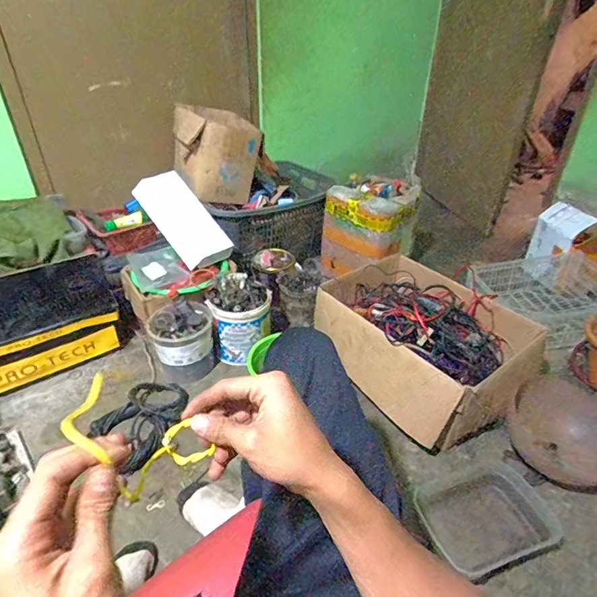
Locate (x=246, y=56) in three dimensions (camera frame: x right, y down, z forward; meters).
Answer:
(-0.205, -0.947, 1.580)

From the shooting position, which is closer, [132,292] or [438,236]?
[132,292]

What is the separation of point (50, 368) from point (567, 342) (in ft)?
4.833

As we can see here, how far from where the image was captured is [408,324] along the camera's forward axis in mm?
982

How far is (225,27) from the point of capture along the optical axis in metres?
1.531

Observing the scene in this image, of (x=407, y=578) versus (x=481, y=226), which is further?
(x=481, y=226)

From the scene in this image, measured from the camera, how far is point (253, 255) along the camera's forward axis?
4.647ft

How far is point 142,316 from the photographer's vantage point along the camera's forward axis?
3.798ft

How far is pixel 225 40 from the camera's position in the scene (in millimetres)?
1582

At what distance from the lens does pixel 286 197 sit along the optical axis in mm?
1479

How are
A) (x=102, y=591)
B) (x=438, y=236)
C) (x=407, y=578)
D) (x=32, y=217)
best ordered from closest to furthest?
(x=102, y=591), (x=407, y=578), (x=32, y=217), (x=438, y=236)

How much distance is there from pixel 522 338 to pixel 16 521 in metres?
1.127

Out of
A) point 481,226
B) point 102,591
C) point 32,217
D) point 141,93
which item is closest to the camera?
point 102,591

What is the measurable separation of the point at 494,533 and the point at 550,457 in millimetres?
245

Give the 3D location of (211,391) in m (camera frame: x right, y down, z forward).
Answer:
(-0.072, 0.077, 0.337)

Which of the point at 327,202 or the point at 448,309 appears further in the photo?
the point at 327,202

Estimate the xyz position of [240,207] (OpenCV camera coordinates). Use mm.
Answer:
(-199, -311, 1374)

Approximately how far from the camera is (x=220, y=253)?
1.214 meters

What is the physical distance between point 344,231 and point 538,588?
1075mm

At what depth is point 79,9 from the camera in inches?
45.87

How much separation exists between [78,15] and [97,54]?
10.3 centimetres

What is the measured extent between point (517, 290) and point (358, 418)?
0.824 metres

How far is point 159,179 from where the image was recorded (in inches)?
49.41
